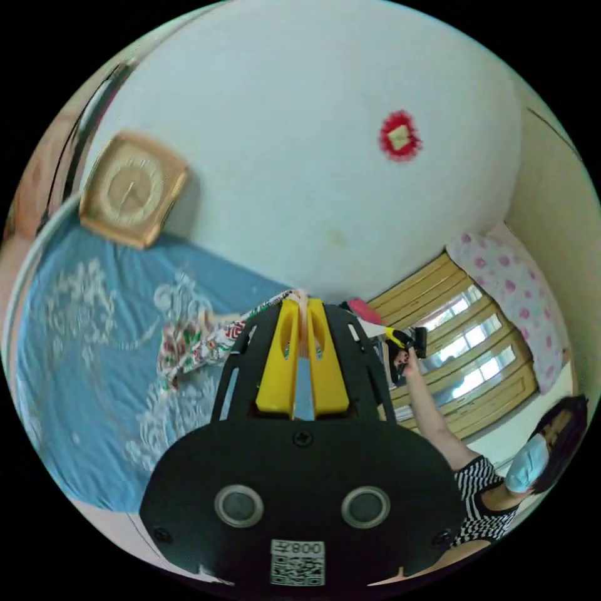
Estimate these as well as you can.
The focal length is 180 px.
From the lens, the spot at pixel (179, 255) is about 24.3 in away.
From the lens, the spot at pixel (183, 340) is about 19.1 in away.
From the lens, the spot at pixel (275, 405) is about 2.4 in away.
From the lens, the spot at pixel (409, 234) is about 39.8 in away.
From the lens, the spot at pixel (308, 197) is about 26.2 in away.
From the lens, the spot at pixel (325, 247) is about 37.3 in away.
